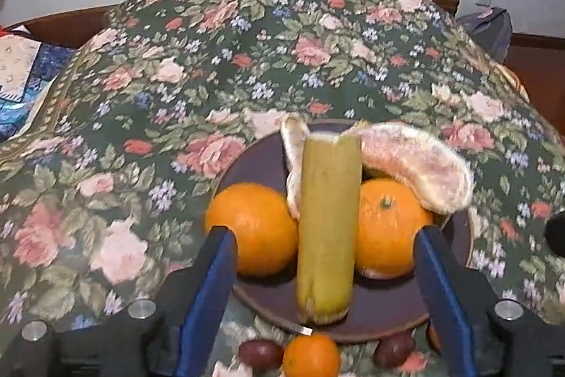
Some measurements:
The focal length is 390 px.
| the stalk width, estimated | 33mm |
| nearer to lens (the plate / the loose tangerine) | The loose tangerine |
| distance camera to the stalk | 209mm |
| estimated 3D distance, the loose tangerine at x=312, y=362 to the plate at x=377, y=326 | 55mm |
